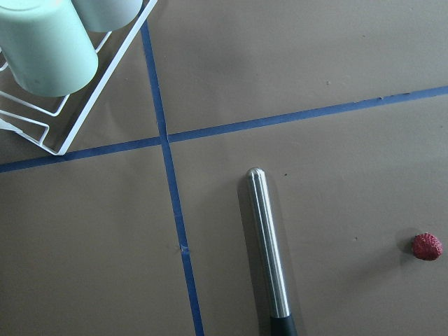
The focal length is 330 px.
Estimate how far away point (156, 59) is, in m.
0.39
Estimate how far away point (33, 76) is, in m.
0.27
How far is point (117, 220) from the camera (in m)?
0.39
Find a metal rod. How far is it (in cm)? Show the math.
Position in the image: (259, 190)
Endpoints: (255, 167), (281, 317)
Apparent size = sqrt((281 - 255)**2 + (317 - 167)**2) = 152 px
True size ~ 17.4 cm
Distance = focal length * true size / apparent size = 330 * 17.4 / 152 = 37.8 cm
